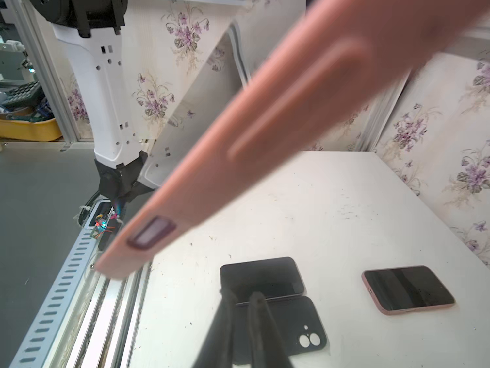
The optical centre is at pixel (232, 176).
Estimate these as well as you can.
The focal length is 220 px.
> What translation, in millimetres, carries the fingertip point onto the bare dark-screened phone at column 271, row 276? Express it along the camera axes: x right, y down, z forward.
(60, 120, 314)
